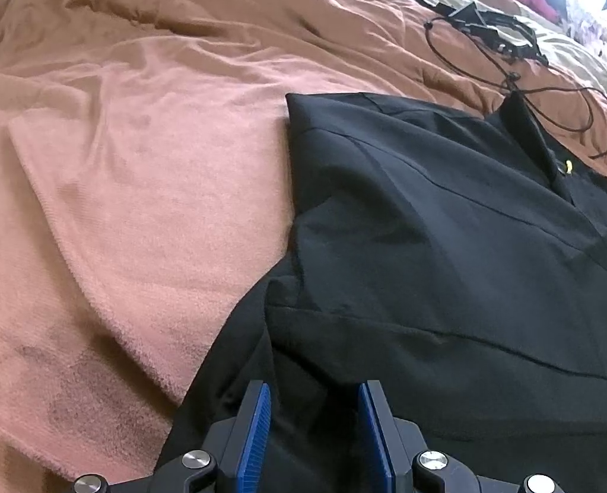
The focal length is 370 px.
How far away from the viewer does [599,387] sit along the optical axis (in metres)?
0.15

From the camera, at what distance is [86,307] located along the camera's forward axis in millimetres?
135

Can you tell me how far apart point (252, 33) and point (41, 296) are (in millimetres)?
382

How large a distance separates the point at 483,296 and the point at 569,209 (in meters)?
0.19

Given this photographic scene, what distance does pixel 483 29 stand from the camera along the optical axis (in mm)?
454

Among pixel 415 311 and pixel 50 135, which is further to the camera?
pixel 50 135

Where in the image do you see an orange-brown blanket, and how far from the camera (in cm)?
(83, 168), 19.6 cm

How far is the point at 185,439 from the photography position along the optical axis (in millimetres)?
98

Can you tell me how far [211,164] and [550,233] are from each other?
244 millimetres

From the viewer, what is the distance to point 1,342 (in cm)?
11.2

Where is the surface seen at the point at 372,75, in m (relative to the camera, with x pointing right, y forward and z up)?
(0.078, 0.388, 0.201)

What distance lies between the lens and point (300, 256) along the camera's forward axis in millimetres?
158

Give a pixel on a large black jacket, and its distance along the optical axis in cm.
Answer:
(473, 263), 17.5 cm

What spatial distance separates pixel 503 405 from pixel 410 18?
1.761ft

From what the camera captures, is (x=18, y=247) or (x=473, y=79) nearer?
(x=18, y=247)

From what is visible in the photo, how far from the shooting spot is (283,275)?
0.15 meters

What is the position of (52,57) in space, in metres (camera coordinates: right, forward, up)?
(-0.291, 0.315, 0.235)

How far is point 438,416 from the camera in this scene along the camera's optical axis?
0.391ft

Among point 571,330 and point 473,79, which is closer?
point 571,330
